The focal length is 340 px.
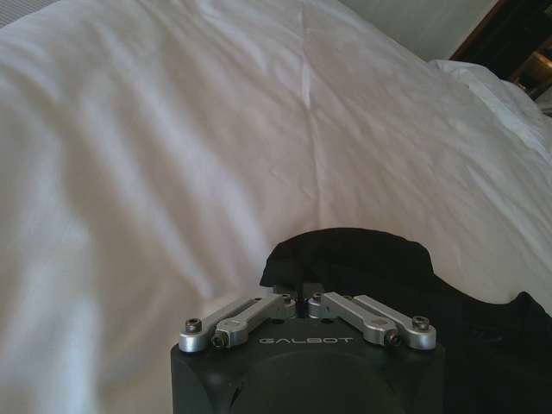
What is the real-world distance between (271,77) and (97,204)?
1.036 ft

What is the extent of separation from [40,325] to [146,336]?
4.4 centimetres

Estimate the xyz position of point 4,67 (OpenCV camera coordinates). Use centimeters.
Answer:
(-19.4, -10.3, 23.9)

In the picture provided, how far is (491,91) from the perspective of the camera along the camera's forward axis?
48.81 inches

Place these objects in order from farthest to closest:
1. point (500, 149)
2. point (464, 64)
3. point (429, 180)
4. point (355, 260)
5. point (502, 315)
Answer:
1. point (464, 64)
2. point (500, 149)
3. point (429, 180)
4. point (502, 315)
5. point (355, 260)

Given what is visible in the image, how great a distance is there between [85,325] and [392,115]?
1.807 ft

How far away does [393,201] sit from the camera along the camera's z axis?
1.180 ft

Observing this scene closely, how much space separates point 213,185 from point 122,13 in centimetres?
26.4

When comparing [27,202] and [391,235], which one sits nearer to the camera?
[27,202]

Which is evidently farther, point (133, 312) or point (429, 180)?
point (429, 180)

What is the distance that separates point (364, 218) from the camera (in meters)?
0.305

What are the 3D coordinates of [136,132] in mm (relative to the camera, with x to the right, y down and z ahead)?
(-108, -61, 259)

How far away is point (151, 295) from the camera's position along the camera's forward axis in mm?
178

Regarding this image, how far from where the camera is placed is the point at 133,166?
0.771 ft

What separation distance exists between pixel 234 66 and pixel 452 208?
0.331m

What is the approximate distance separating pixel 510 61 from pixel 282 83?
327.4cm

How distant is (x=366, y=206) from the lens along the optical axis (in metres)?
0.318

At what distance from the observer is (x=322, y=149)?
0.345 metres

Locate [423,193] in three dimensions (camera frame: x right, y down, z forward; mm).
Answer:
(179, -23, 420)

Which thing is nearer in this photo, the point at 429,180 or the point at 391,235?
the point at 391,235

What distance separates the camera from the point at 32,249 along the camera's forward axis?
0.165 meters

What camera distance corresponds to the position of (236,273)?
215mm

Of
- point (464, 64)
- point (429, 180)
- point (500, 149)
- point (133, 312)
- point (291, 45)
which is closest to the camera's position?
point (133, 312)
